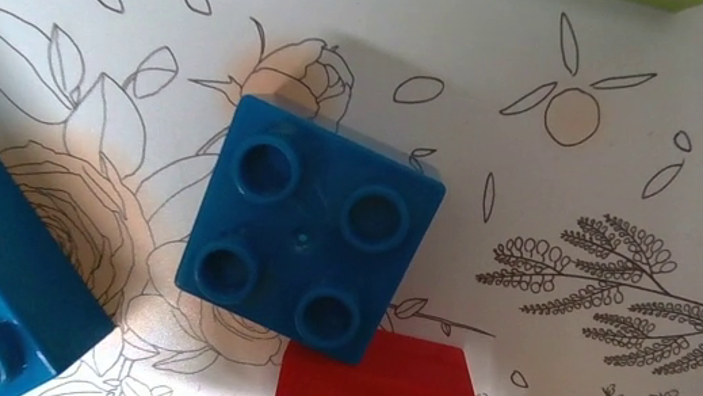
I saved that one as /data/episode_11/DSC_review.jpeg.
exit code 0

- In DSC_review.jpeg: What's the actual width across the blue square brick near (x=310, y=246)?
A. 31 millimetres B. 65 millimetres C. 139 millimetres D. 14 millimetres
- A. 31 millimetres
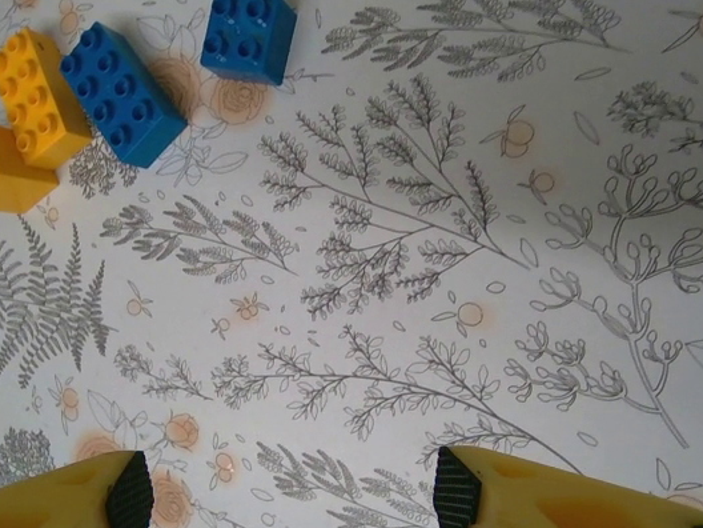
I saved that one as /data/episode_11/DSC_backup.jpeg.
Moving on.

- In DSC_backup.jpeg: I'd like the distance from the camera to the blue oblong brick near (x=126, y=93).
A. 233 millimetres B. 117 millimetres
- A. 233 millimetres
